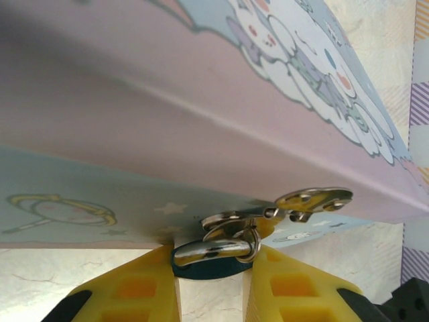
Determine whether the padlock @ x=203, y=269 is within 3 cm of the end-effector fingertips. yes
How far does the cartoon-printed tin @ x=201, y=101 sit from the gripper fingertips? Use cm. 7.1
